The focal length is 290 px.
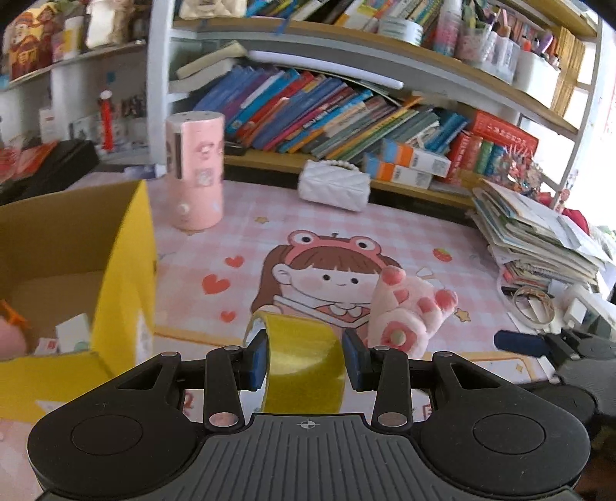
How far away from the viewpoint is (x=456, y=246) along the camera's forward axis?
489 millimetres

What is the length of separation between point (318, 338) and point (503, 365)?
0.970 ft

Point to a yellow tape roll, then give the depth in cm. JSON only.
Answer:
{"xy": [304, 360], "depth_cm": 12.1}

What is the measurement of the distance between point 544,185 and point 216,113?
31.03 inches

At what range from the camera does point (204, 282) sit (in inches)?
12.74

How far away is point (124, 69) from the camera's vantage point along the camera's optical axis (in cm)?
60.5

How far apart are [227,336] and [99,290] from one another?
0.581ft

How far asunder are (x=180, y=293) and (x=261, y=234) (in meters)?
0.16

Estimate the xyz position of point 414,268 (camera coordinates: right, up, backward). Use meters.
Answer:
(0.156, -0.004, -0.409)

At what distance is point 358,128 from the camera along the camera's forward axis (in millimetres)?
554

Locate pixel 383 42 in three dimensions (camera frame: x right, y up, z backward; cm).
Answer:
(13.0, 39.6, -38.5)

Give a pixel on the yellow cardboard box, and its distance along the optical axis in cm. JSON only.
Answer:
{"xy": [123, 270], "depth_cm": 18.8}

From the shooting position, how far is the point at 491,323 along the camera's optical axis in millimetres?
341

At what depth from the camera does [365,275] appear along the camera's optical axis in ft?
1.25

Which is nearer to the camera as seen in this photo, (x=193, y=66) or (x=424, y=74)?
(x=193, y=66)

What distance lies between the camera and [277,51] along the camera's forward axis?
19.57 inches

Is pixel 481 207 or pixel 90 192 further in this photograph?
pixel 481 207

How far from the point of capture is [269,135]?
0.57m

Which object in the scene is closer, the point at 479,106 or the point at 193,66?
the point at 193,66
